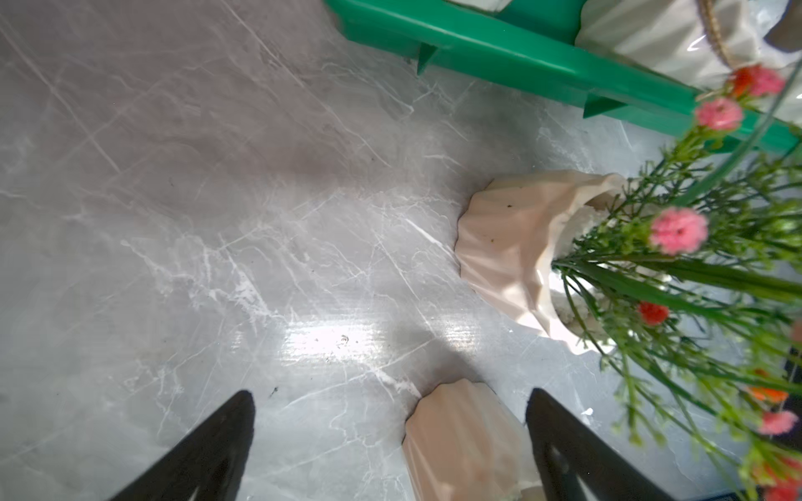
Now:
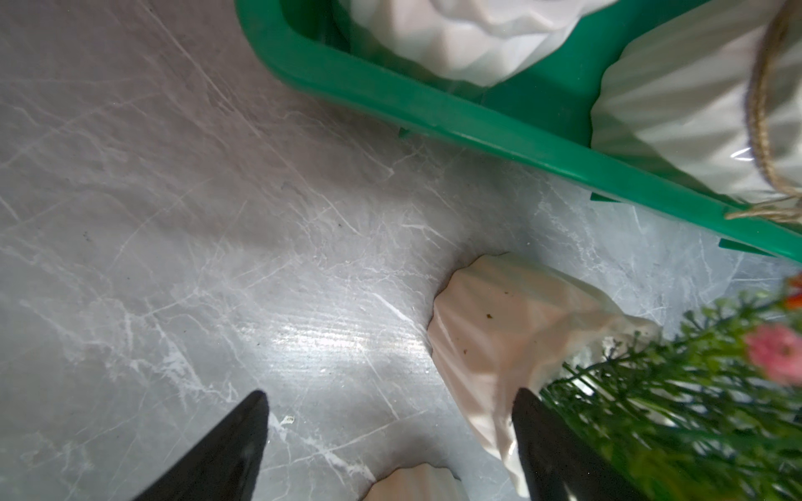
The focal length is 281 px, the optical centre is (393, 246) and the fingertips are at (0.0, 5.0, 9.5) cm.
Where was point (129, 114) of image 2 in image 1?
[200, 75]
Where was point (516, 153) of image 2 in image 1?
[518, 54]
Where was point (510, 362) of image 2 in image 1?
[533, 229]
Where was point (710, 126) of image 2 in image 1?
[672, 24]
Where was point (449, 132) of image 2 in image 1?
[463, 39]
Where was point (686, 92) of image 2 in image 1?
[649, 2]
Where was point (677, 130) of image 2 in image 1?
[647, 35]
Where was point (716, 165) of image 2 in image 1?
[682, 57]
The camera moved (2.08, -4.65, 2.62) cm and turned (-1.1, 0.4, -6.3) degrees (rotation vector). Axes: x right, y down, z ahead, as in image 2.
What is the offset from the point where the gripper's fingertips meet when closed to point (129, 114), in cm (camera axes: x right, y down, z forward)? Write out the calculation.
Same point in image 1: (200, 75)
Lens distortion: small
Without the rotation = (200, 75) rotated by (1.1, -0.4, 6.3) degrees = (215, 46)
Parallax in x = 215 - 129 = 86 px
Pixels from centre = 215 - 393 = -178 px
Depth = (focal length × move right - pixels from centre × move ahead) / parallax = (281 × 2.08 - (-178) × 2.62) / 86 = (584.48 - (-466.36)) / 86 = 1050.84 / 86 = 12.2 cm
Right of the camera ≈ -11.4 cm
Down from the camera ≈ -5.4 cm
Offset = (right, down, depth) - fingertips = (-11.4, -5.4, 12.2) - (0.0, 5.0, 9.5) = (-11.4, -10.4, 2.7) cm
Would the fingertips close on that exact spot? no
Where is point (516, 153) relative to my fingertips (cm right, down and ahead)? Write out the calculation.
Same point in image 1: (518, 54)
Lens distortion: small, but non-square pixels can throw off triangulation
Depth by eye ≈ 10.0 cm
Right of the camera ≈ 4.4 cm
Down from the camera ≈ -3.1 cm
Offset = (right, down, depth) - fingertips = (4.4, -3.1, 10.0) - (0.0, 5.0, 9.5) = (4.4, -8.1, 0.5) cm
Would the fingertips close on that exact spot? no
